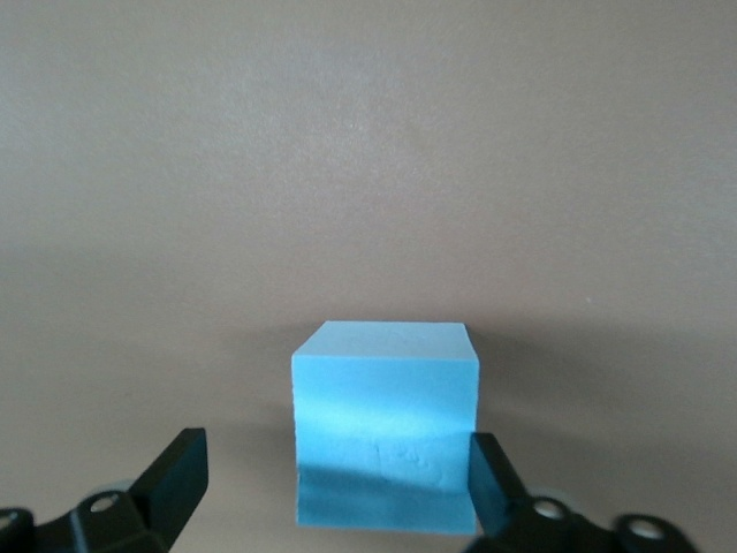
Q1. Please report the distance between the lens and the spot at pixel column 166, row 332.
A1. The spot at pixel column 166, row 332 sits about 8.3 in away.

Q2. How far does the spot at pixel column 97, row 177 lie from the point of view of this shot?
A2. Around 8.2 in.

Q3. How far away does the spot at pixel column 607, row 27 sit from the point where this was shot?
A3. Roughly 7.1 in.

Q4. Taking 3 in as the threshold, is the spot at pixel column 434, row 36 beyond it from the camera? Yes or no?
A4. Yes

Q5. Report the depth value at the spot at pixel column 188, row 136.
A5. 8.0 in.

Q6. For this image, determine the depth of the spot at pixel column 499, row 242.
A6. It's about 7.6 in away.

